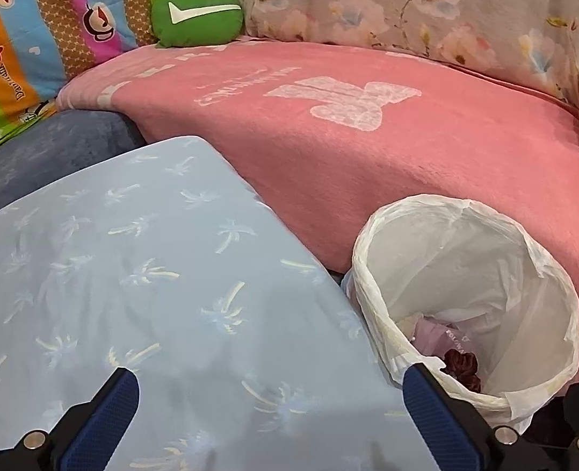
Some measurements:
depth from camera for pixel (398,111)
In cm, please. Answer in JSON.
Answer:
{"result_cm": 49.7}
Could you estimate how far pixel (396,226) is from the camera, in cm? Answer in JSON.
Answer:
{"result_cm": 34.8}
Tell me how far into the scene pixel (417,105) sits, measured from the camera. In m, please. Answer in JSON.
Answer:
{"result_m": 0.524}
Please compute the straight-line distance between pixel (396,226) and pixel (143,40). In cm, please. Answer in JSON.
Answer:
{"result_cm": 120.4}
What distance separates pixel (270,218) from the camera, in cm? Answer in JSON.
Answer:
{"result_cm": 35.8}
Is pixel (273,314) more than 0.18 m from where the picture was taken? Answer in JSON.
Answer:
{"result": true}
